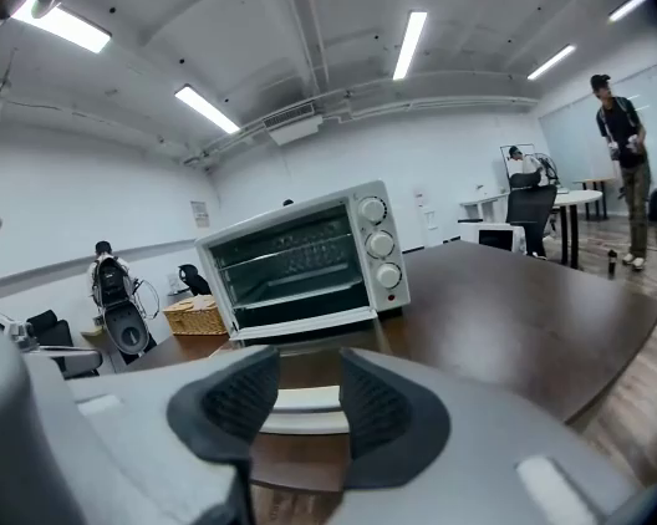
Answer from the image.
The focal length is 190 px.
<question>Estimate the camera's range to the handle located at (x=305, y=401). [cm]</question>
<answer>16.8</answer>
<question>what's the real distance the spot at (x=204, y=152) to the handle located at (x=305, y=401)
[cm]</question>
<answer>421.1</answer>
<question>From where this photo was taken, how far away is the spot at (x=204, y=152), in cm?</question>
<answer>283.6</answer>
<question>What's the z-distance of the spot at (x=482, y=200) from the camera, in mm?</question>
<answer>2963</answer>
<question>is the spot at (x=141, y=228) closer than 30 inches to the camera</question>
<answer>No.</answer>
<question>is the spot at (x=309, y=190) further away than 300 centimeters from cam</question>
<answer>Yes.</answer>
